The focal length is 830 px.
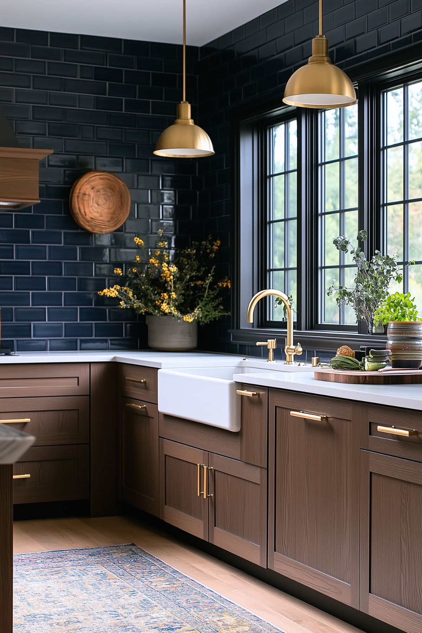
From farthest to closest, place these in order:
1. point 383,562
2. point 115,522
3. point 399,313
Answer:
point 115,522 → point 399,313 → point 383,562

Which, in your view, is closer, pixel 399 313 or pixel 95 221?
pixel 399 313

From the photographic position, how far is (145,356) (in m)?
4.62

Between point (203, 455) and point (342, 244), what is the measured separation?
1134 millimetres

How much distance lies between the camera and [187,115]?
403 centimetres

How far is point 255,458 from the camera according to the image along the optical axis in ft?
10.8

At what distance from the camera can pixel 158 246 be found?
540 cm

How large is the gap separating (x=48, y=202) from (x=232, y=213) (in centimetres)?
114

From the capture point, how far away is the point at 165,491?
13.4 ft

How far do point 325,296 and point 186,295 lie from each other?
128 centimetres

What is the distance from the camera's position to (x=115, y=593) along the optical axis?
328 centimetres

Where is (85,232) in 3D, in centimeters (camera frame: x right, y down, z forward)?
(-79, -53, 520)

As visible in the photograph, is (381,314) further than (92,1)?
No

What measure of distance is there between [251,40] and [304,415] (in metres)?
2.73

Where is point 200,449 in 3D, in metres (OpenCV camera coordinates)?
(-0.05, 0.60, 3.72)

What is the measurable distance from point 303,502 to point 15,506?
2.13 m

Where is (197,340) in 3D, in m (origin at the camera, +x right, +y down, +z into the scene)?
(-0.09, 0.16, 5.37)

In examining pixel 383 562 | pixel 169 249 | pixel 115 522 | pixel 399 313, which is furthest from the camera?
pixel 169 249

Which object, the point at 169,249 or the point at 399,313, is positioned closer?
the point at 399,313

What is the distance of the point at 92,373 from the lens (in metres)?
4.58

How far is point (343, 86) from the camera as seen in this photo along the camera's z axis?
2986 mm

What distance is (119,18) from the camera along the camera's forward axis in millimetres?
4922

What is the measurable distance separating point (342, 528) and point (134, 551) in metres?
1.43
